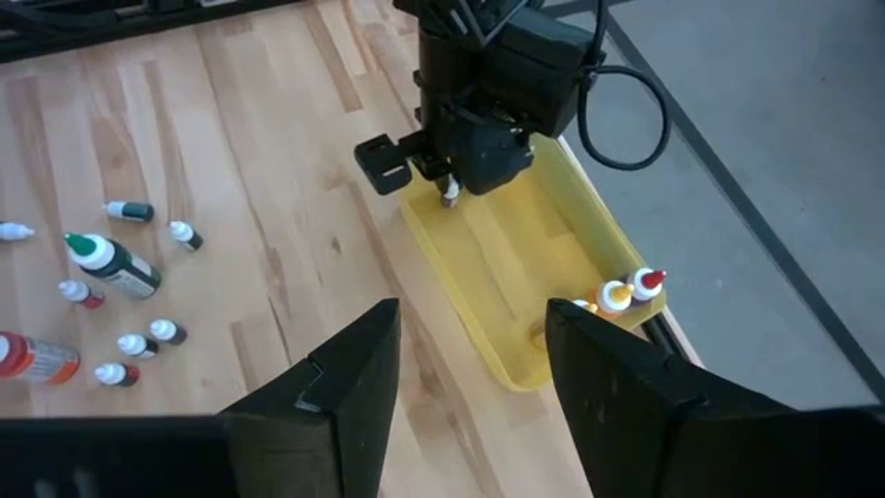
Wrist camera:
(1) How big is the gap between the gripper tips and the translucent yellow tray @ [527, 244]?
[A] 42.2 centimetres [B] 64.0 centimetres
Solution: [A] 42.2 centimetres
(2) what's the in-plane offset to the white cap @ [108, 372] from the tool tip's line
[A] left 29.8 centimetres / down 18.4 centimetres [B] left 29.8 centimetres / up 18.4 centimetres [C] right 29.8 centimetres / down 18.4 centimetres [D] right 29.8 centimetres / up 18.4 centimetres
Solution: [A] left 29.8 centimetres / down 18.4 centimetres
(3) Determine if the end effector, advanced 40 centimetres along its pointing direction, would still be short of the white cap @ [108, 372].
[A] Yes [B] No
Solution: [B] No
